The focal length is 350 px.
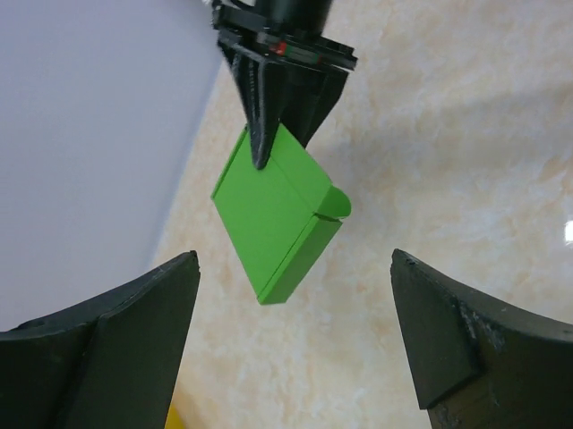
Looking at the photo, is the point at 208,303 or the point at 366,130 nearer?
the point at 366,130

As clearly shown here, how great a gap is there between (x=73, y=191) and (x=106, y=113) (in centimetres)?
16.1

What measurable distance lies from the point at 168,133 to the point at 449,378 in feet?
2.51

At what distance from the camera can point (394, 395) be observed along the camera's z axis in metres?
0.33

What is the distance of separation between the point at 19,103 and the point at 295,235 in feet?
1.90

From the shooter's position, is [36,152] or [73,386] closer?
[73,386]

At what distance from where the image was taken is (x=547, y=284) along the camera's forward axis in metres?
0.28

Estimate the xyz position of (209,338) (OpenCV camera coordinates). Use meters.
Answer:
(-0.125, 0.188, 0.530)

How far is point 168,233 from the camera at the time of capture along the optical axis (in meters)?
0.72

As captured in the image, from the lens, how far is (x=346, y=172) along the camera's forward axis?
460 mm

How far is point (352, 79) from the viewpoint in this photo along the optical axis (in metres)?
0.51

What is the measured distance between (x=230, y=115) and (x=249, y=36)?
1.536 feet

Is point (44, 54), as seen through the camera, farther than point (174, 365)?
Yes

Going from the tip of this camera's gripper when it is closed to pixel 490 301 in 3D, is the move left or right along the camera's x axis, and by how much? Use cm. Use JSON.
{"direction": "right", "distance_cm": 5.1}

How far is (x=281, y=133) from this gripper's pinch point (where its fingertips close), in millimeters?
134

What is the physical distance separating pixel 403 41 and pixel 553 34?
0.18 meters

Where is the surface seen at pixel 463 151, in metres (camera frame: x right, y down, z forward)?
(0.180, -0.067, 0.364)

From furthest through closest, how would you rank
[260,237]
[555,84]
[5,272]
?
[5,272], [555,84], [260,237]

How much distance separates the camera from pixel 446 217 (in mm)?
353

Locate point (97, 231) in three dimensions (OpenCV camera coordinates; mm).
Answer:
(-365, 30, 654)

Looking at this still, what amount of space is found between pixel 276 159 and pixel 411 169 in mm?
204

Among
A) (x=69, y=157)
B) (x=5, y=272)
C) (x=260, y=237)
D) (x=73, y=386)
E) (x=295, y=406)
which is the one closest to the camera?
(x=73, y=386)

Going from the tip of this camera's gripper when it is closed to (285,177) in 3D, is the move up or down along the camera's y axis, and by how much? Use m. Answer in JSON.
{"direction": "up", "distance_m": 0.046}

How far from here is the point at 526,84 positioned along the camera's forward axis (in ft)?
1.12

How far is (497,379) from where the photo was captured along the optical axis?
0.07 meters

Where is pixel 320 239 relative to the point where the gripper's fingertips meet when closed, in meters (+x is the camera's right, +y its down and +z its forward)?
(0.019, -0.003, 0.080)

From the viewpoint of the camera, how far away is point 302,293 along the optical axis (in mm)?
442
